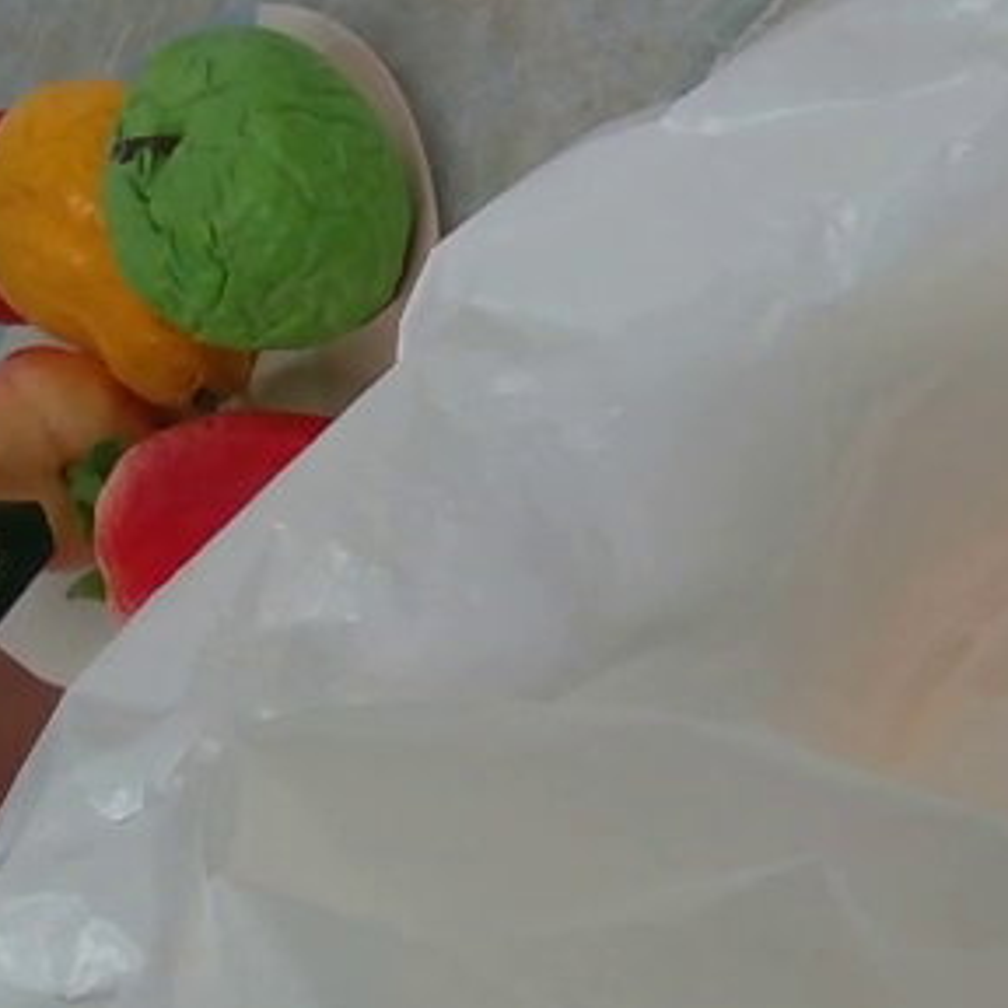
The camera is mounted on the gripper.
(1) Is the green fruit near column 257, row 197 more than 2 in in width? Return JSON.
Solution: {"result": true}
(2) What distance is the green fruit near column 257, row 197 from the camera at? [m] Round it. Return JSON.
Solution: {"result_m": 0.29}
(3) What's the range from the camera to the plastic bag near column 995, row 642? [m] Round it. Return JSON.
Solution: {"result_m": 0.22}
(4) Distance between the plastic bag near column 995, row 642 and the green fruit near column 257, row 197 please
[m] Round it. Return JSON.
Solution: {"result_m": 0.18}
